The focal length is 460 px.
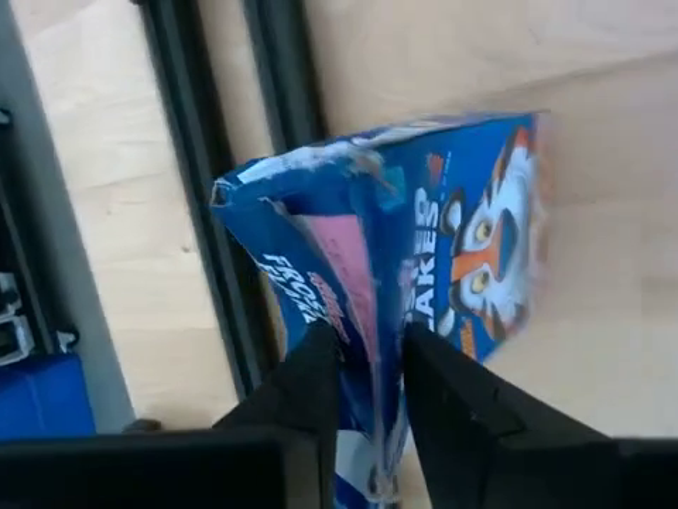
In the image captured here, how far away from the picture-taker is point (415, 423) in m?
0.09

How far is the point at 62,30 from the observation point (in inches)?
9.15

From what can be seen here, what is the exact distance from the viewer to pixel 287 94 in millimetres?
189

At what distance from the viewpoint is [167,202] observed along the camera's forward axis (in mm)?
236

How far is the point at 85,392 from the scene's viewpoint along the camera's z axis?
151.7 cm

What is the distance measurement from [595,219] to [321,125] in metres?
0.11

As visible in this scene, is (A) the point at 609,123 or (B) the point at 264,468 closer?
(B) the point at 264,468

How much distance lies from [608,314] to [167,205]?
0.21 metres

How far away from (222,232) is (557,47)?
0.15m

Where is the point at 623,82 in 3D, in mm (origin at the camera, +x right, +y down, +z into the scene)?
(96, -58, 155)

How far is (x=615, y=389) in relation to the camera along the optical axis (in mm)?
184

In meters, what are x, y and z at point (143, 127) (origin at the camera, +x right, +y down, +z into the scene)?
(-0.098, -0.064, 0.227)

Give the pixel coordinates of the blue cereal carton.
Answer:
(439, 269)

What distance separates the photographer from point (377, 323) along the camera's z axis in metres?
0.09

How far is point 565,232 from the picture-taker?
175mm

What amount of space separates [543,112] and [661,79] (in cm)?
3.6

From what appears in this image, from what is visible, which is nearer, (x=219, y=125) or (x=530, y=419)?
(x=530, y=419)

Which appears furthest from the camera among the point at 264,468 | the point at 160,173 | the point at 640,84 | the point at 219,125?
the point at 160,173
